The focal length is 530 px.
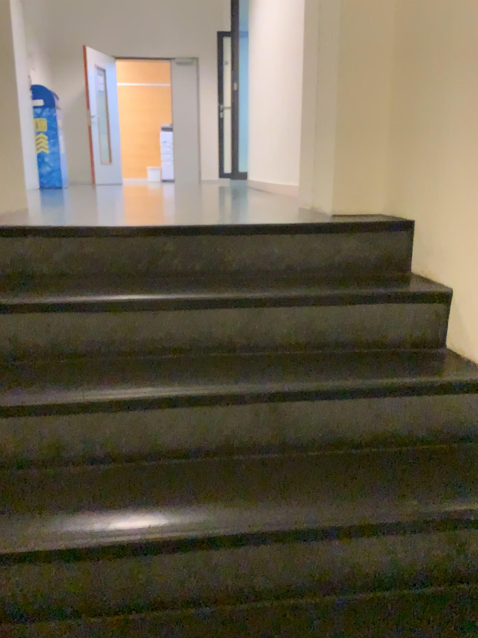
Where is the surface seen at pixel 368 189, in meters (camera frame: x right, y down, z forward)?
(0.47, -0.44, 1.93)

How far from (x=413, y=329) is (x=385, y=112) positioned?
0.80 m

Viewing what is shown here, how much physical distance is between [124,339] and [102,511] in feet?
1.63

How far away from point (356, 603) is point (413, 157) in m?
1.27

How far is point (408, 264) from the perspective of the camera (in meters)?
1.74

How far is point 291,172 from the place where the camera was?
12.9ft

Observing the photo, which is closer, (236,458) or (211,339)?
(236,458)

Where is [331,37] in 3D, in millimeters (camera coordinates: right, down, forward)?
(336, -990, 1929)

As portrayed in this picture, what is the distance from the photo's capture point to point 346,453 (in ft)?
4.20

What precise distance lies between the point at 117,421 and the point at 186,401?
163mm

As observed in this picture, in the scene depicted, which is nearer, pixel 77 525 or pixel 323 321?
pixel 77 525

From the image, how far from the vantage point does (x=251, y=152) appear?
4145 millimetres

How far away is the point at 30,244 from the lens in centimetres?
162

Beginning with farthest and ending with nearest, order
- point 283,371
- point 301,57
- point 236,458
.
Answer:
point 301,57, point 283,371, point 236,458

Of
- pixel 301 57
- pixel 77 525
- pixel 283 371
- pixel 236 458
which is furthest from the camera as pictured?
pixel 301 57

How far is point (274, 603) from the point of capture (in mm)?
1043

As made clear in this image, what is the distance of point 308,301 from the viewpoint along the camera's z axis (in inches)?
58.7

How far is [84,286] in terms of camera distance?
1611mm

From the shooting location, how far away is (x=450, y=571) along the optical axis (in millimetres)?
1070

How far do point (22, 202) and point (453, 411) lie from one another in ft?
6.02

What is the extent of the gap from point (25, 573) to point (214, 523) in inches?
14.2

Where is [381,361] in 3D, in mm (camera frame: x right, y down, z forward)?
(395, 136, 1478)

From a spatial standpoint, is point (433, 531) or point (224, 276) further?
point (224, 276)
